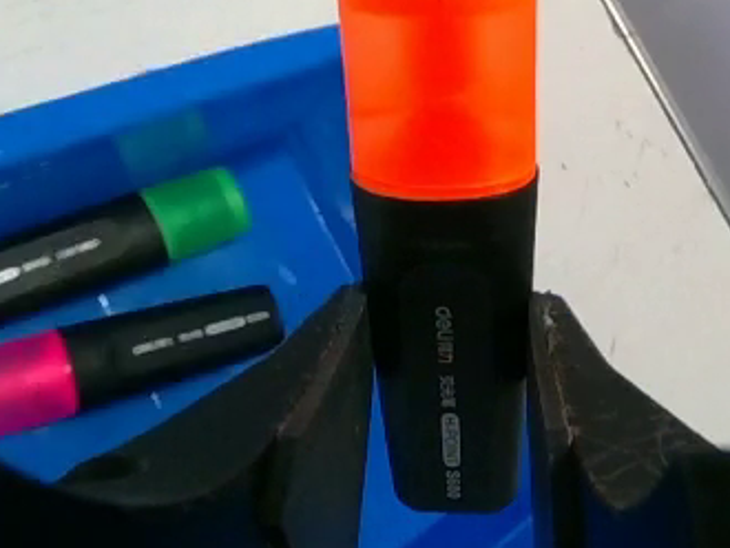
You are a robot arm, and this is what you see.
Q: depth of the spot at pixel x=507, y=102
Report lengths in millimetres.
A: 118 millimetres
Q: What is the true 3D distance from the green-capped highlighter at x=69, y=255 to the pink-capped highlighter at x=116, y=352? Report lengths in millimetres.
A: 34 millimetres
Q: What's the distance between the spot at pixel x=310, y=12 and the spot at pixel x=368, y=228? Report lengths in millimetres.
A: 269 millimetres
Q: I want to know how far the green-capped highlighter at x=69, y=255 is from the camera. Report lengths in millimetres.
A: 289 millimetres
